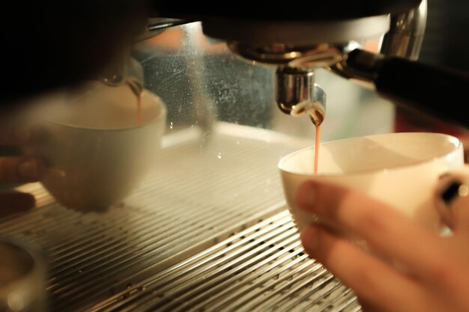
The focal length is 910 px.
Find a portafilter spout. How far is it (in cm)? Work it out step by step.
Position in the image: (300, 93)
Edges: (277, 69), (323, 120)
Size in the image = √((323 − 277)² + (120 − 69)²) = 69 px
Real size ≈ 3.6 cm
Distance = focal length × real size / size in the image = 910 × 3.6 / 69 = 47.5 cm
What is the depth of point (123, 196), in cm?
54.1
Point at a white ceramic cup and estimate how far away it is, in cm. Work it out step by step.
Position in the image: (377, 171)
Edges: (282, 176), (463, 165)
Size in the image = √((463 − 282)² + (176 − 165)²) = 181 px
Real size ≈ 8.9 cm
Distance = focal length × real size / size in the image = 910 × 8.9 / 181 = 44.7 cm
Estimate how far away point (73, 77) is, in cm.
36.9
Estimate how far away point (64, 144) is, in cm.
48.7
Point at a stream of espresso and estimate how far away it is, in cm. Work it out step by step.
Position in the image: (317, 148)
Edges: (315, 173), (319, 124)
Size in the image = √((319 − 315)² + (173 − 124)²) = 49 px
Real size ≈ 2.8 cm
Distance = focal length × real size / size in the image = 910 × 2.8 / 49 = 52.0 cm
